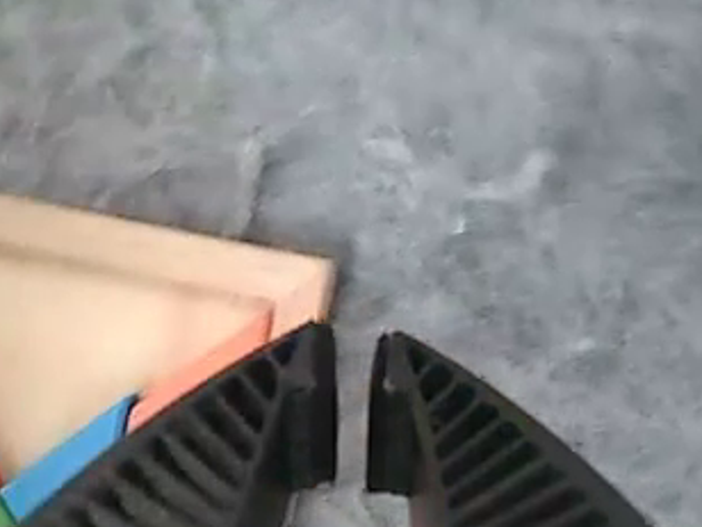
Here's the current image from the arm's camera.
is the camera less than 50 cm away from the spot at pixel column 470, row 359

yes

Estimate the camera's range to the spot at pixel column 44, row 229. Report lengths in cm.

22.6 cm

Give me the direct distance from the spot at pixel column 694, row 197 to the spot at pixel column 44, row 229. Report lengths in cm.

13.8 cm

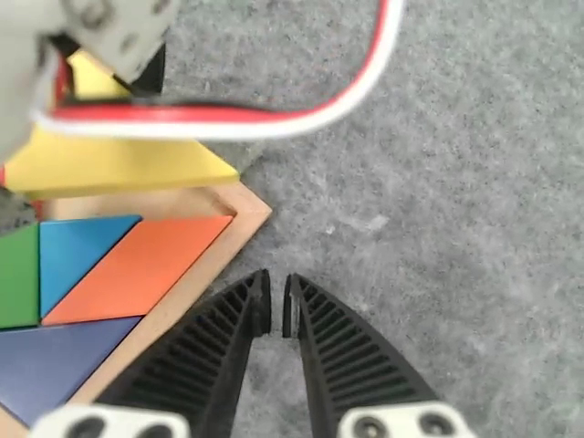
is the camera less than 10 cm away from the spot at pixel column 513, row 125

no

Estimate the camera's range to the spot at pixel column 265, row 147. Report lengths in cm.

18.4 cm

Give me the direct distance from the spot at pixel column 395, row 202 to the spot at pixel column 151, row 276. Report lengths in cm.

11.1 cm

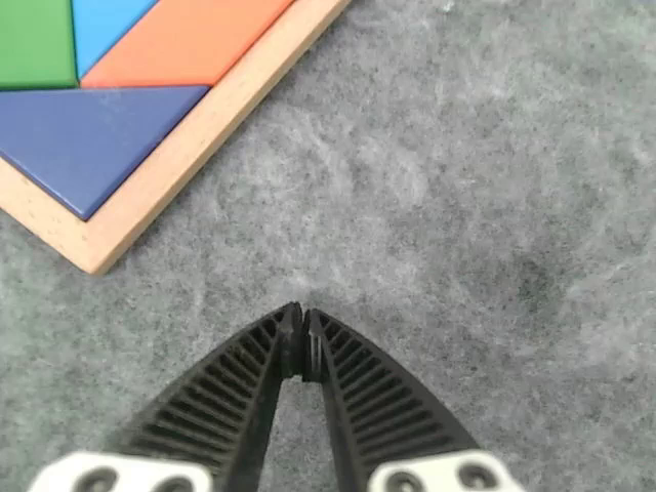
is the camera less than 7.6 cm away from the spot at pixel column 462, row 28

no

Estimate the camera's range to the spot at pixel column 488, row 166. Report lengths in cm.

15.2 cm

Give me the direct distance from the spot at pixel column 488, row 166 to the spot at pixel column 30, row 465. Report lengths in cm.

15.8 cm

